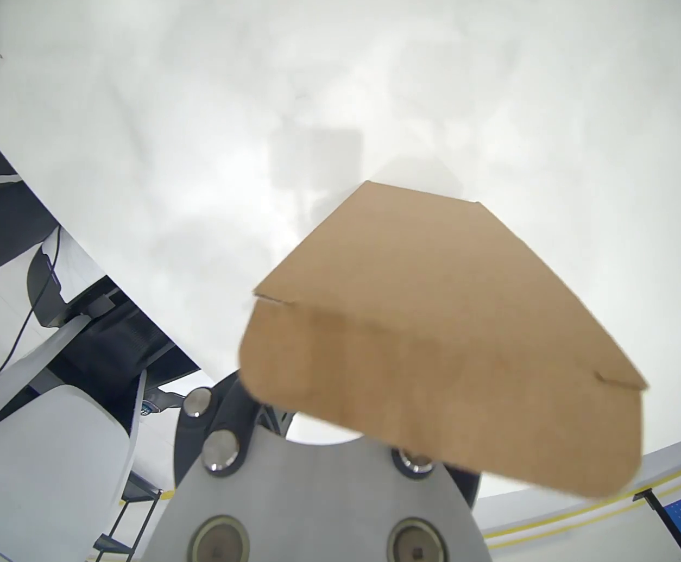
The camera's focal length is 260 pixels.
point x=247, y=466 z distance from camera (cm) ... 5.7
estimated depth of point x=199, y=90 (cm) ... 16.8
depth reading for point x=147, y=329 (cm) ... 61.1
